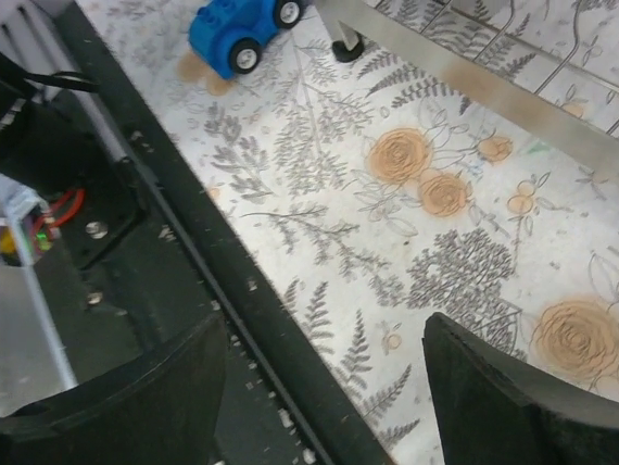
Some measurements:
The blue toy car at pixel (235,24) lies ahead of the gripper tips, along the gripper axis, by 10.8 in.
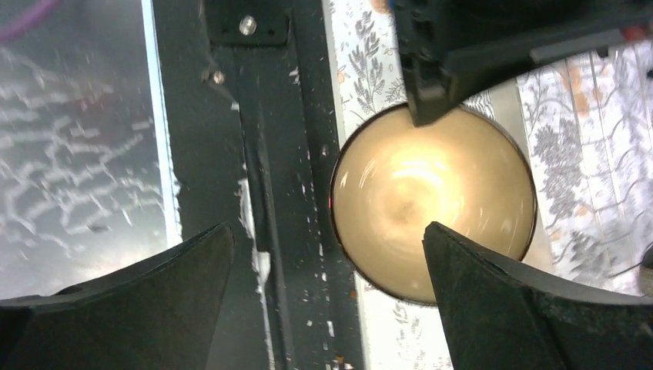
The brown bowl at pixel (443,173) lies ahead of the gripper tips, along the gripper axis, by 3.4 in.
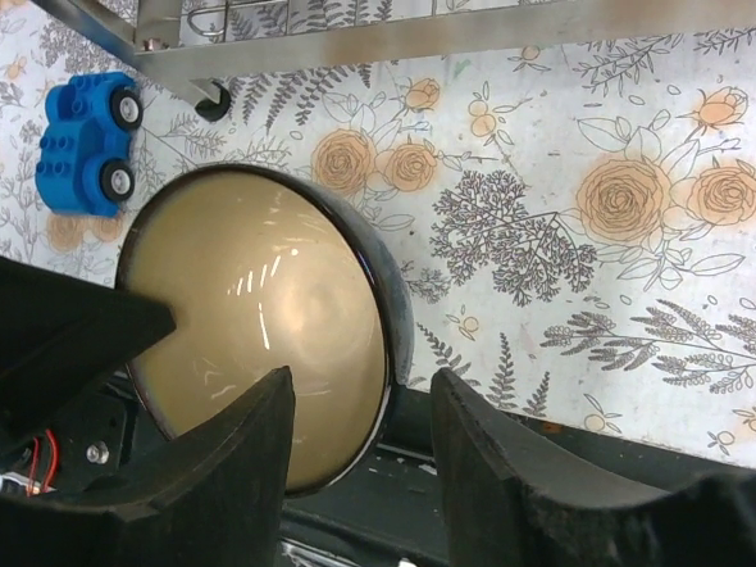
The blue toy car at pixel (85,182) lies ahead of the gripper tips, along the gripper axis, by 7.9 in.
